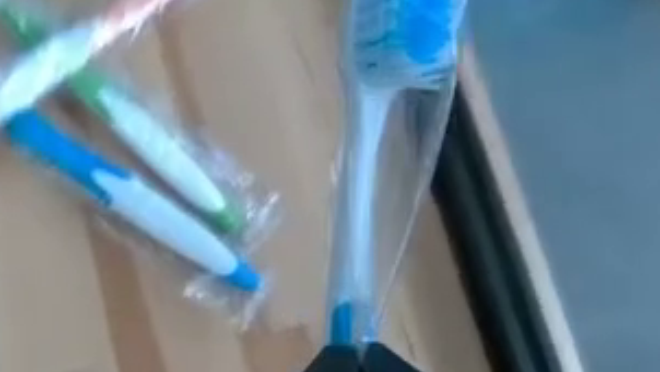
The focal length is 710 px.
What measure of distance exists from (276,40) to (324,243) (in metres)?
0.089

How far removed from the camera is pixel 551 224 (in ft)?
4.645

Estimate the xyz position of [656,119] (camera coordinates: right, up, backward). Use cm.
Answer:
(72.0, 14.4, -161.0)

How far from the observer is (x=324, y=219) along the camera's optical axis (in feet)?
0.922

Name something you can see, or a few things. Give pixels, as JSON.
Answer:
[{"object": "blue toothbrush", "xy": [396, 51]}]

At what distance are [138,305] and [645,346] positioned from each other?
54.00 inches

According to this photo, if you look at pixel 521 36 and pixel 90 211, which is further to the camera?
pixel 521 36

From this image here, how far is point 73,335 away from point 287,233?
0.288 feet

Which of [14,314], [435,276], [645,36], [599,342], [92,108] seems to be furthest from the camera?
[645,36]

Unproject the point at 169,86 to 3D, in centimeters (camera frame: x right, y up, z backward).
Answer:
(-6.3, 3.9, -27.8)

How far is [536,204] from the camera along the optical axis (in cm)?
141.9

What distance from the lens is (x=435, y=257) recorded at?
29.2cm

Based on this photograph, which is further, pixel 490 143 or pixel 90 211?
pixel 490 143

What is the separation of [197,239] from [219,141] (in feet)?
0.148

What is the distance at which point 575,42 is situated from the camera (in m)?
1.600

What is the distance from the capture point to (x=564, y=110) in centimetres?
152.3

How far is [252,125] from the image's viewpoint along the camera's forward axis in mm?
284

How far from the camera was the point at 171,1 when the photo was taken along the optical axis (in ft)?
0.944
